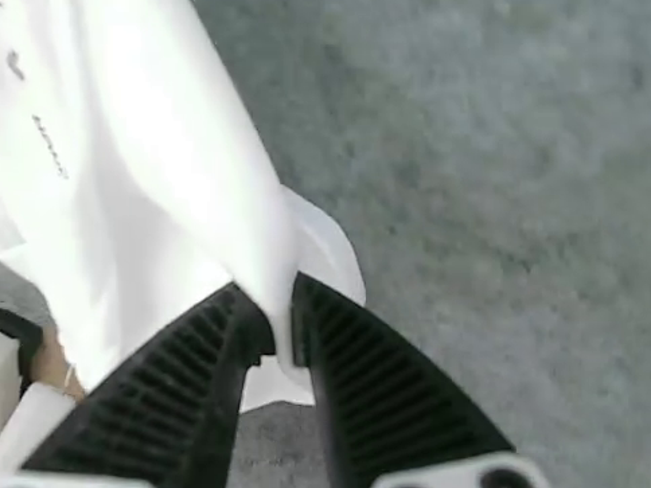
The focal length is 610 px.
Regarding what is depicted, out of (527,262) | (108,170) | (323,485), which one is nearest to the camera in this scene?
(108,170)

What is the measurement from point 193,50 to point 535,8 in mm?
78

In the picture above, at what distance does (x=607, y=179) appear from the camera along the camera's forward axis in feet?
0.521

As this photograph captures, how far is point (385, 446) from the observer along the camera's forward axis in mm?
87

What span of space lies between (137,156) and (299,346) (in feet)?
0.178

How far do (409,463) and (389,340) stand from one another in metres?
0.028

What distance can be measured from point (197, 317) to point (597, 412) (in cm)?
14.6

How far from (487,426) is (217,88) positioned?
0.082 m

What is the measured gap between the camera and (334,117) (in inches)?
5.99

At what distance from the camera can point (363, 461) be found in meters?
0.086

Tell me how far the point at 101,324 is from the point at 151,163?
0.049 metres

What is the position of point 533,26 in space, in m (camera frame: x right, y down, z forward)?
(0.048, -0.050, 0.140)

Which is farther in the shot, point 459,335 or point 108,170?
point 459,335

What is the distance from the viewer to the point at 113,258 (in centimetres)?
14.9

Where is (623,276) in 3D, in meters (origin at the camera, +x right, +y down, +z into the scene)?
(0.083, 0.009, 0.174)

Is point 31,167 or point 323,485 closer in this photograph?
point 31,167

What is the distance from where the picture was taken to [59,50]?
0.127 m

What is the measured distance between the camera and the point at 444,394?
0.096m

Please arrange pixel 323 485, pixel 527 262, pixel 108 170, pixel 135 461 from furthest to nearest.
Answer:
pixel 323 485
pixel 527 262
pixel 108 170
pixel 135 461

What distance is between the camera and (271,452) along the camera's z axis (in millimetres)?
210

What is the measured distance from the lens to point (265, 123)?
0.153m

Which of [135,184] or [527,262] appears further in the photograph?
[527,262]

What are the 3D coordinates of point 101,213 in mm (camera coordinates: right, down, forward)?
(-53, -7, 143)
